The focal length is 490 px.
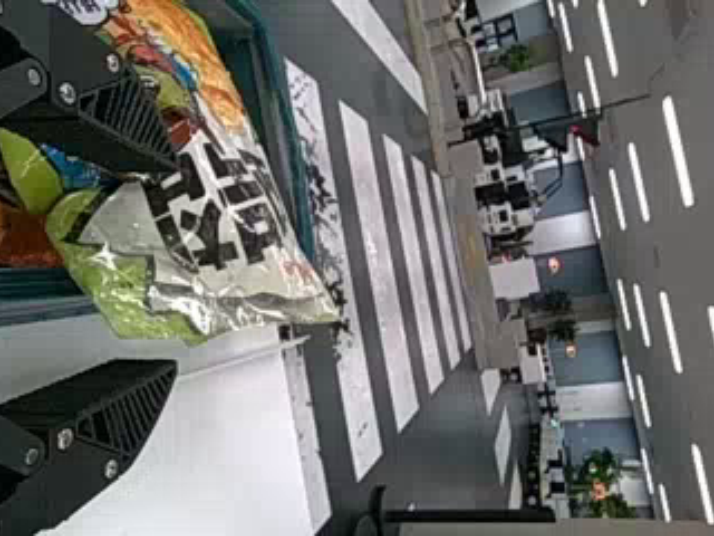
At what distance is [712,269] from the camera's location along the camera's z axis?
5271mm

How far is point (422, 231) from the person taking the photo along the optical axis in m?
4.878

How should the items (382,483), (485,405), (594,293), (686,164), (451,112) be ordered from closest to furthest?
1. (382,483)
2. (686,164)
3. (485,405)
4. (451,112)
5. (594,293)

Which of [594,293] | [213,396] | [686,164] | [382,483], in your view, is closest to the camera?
[213,396]

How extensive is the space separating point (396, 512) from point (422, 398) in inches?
48.20

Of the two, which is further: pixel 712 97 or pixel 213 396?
pixel 712 97

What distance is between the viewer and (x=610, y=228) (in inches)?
464.36

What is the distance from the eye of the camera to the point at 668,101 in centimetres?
551.6

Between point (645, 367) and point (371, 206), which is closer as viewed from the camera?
point (371, 206)

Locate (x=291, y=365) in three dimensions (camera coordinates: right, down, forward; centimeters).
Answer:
(-28.7, 42.2, 209.9)

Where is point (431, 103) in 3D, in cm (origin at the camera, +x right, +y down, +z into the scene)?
(99.6, -220.2, 649.9)

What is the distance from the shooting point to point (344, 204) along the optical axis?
301.7 cm

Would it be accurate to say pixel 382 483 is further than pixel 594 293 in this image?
No

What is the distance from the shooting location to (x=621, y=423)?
13890mm

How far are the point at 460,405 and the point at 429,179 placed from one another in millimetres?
2552

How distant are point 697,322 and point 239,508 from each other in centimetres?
720.2

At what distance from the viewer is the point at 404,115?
5146 mm

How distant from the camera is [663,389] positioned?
29.184 ft

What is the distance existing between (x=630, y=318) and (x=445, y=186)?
24.288 ft

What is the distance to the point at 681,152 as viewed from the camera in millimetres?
5486

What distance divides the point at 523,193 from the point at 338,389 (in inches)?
314.74

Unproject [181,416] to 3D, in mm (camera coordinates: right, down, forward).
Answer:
(-158, 134, 429)

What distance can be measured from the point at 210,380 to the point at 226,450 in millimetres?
71
